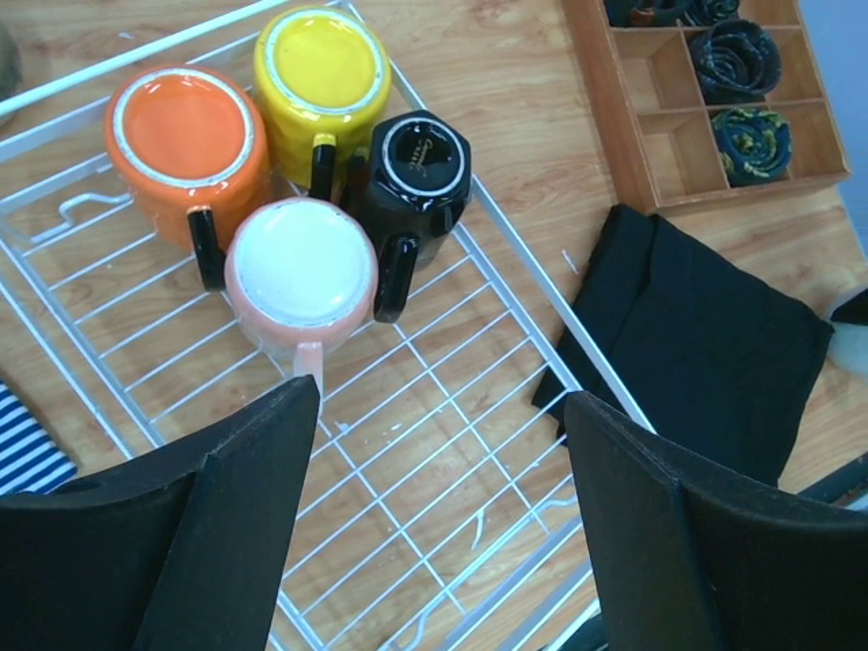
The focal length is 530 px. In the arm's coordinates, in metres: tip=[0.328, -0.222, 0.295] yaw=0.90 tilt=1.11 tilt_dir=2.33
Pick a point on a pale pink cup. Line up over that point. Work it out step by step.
Pale pink cup: pixel (300, 261)
Spot straight below the gripper: (344, 427)
Error right in the image ≈ -0.042 m
Error up in the image ≈ 0.082 m
Image right, in the arm's axes = (cos(yaw), sin(yaw)) = (cos(0.90), sin(0.90)) = (0.622, 0.783)
Image up, in the arm's axes = (-sin(yaw), cos(yaw)) = (-0.783, 0.622)
Move = error right × image right + error up × image up = -0.042 × (0.622, 0.783) + 0.082 × (-0.783, 0.622) = (-0.090, 0.018) m
Goal = tip + move = (0.328, -0.222) + (-0.090, 0.018) = (0.238, -0.204) m
Length of the move = √((-0.090)² + 0.018²) = 0.092 m
Lined up already (within 0.02 m)? 0.092 ≥ 0.02, so no
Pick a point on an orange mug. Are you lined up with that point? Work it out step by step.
Orange mug: pixel (185, 132)
Spot straight below the gripper: (344, 427)
Error right in the image ≈ -0.108 m
Error up in the image ≈ 0.148 m
Image right, in the arm's axes = (cos(yaw), sin(yaw)) = (cos(0.90), sin(0.90)) = (0.622, 0.783)
Image up, in the arm's axes = (-sin(yaw), cos(yaw)) = (-0.783, 0.622)
Move = error right × image right + error up × image up = -0.108 × (0.622, 0.783) + 0.148 × (-0.783, 0.622) = (-0.183, 0.007) m
Goal = tip + move = (0.328, -0.222) + (-0.183, 0.007) = (0.145, -0.215) m
Length of the move = √((-0.183)² + 0.007²) = 0.183 m
Lined up (within 0.02 m)? 0.183 ≥ 0.02, so no
